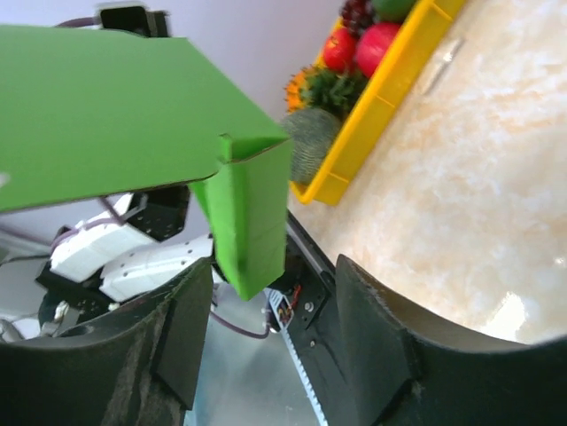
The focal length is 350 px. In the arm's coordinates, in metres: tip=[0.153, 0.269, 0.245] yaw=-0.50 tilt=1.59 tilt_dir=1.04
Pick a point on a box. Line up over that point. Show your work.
Box: pixel (248, 231)
Going straight down, the gripper lands at: (274, 263)
Gap right in the picture ~ 0.007 m, ignoring height (the point only appears left of the landing spot because of the viewpoint)
Gap up in the picture ~ 0.005 m
Picture right, in the arm's axes = (cos(yaw), sin(yaw)) = (cos(-0.50), sin(-0.50)) = (0.878, -0.479)
Picture up, in the arm's axes = (-sin(yaw), cos(yaw)) = (0.479, 0.878)
Move = gap right * picture right + gap up * picture up = 0.007 * (0.878, -0.479) + 0.005 * (0.479, 0.878) = (0.009, 0.001) m
Goal = tip + move = (0.153, 0.269) + (0.009, 0.001) = (0.162, 0.270) m
Distance to move = sqrt(0.009**2 + 0.001**2) = 0.009 m
Already lined up (within 0.02 m)? 0.009 < 0.02, so yes
